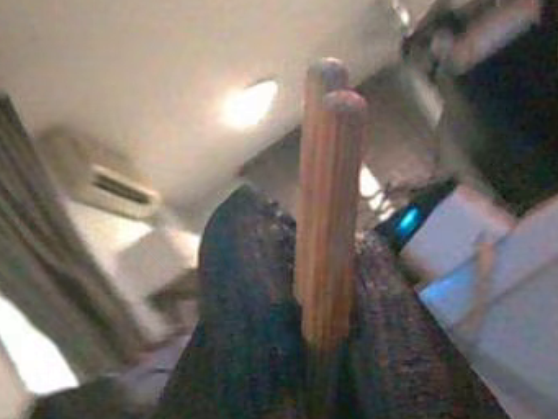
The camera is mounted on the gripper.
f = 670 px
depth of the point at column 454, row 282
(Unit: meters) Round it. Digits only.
0.50
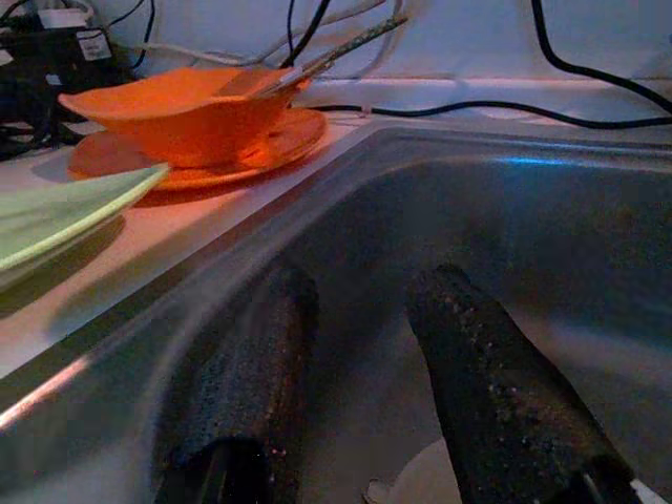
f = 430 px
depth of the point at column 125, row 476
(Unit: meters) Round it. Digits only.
0.12
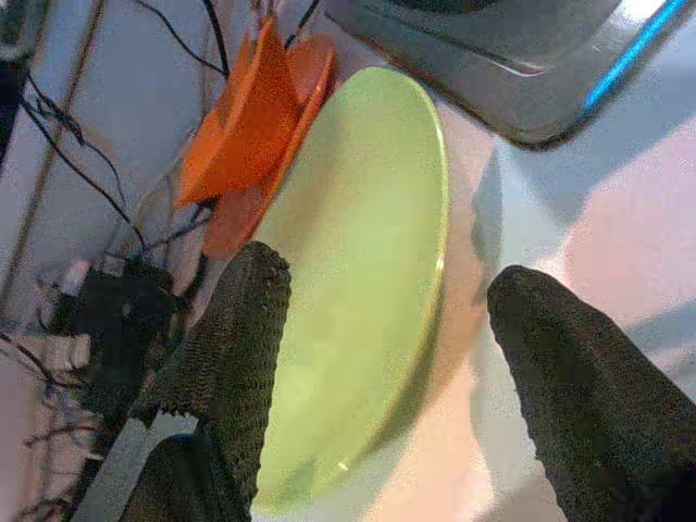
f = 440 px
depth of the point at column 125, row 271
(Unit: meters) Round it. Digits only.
0.57
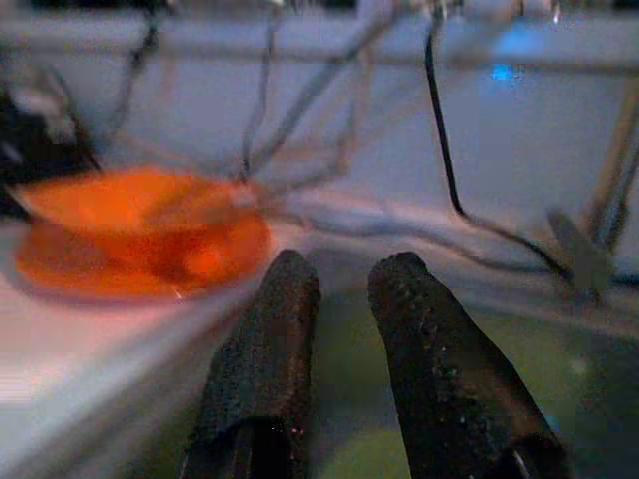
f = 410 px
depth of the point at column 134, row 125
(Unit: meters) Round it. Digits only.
0.56
